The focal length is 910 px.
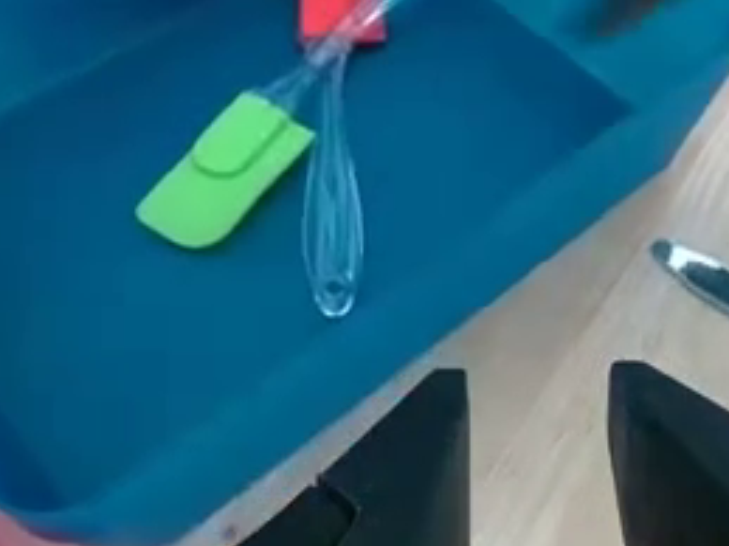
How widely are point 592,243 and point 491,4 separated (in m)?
0.118

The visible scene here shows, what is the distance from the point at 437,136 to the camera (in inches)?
12.81

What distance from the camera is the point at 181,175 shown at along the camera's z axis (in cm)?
30.5

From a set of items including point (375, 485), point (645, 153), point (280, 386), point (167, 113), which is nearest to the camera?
point (375, 485)

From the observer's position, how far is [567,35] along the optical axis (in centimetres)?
34.0

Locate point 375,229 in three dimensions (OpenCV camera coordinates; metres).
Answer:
(0.004, -0.015, 0.304)

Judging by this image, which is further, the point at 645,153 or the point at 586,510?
the point at 645,153

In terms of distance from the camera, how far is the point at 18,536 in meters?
0.251

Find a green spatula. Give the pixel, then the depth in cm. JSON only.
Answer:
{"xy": [223, 173], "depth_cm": 30.4}

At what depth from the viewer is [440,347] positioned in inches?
11.11

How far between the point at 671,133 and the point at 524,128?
0.058 meters

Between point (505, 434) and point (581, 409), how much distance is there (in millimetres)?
25

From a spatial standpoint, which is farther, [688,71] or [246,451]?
[688,71]

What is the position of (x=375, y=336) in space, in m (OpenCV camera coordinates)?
(0.004, 0.016, 0.240)

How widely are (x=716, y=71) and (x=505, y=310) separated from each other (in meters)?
0.098

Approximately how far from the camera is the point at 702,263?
0.966 feet

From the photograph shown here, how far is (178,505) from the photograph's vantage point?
22.6 centimetres

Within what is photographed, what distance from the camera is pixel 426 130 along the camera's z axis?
1.073 feet
